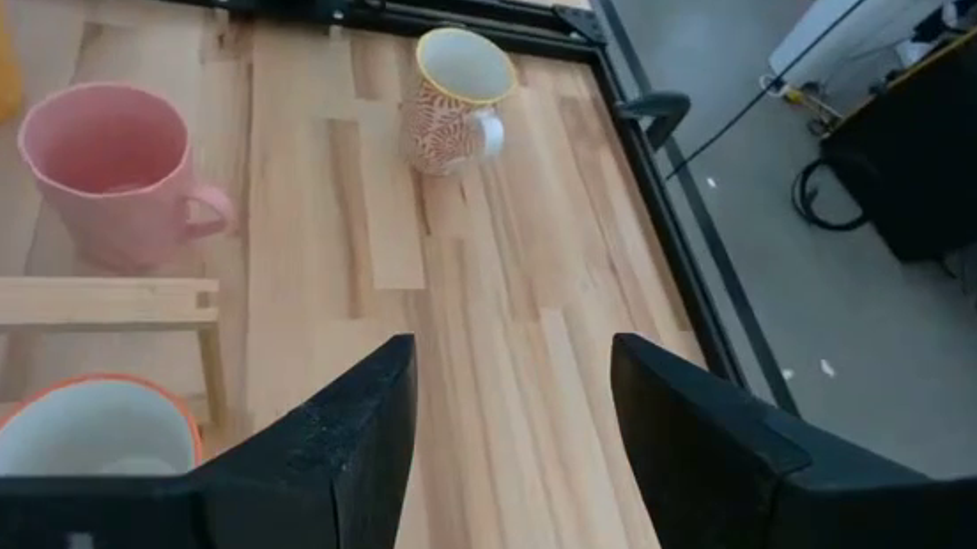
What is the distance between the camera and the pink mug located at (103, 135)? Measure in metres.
0.365 m

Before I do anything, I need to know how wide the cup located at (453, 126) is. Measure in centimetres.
6.8 cm

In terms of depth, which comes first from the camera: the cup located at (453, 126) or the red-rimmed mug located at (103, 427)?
the red-rimmed mug

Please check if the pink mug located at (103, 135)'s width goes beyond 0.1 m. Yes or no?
no

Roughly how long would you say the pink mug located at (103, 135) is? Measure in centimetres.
11.9 cm

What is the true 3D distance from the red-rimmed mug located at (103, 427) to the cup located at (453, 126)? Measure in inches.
12.3 in

